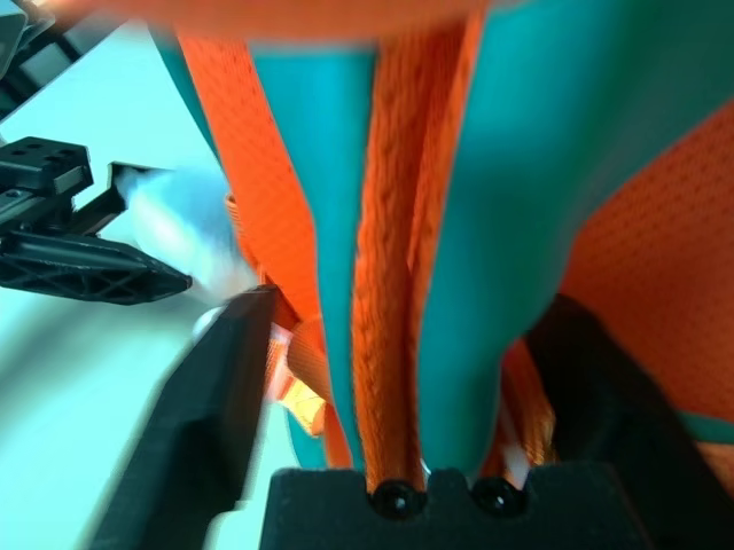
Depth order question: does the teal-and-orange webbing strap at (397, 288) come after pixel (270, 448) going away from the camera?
No.

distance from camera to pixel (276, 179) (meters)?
Around 0.122 meters.

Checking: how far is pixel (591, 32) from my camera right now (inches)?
Around 1.9 inches.

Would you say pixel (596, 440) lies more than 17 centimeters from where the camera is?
No.

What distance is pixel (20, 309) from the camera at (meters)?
Around 0.375 meters.

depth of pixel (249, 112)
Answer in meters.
Around 0.115 meters.

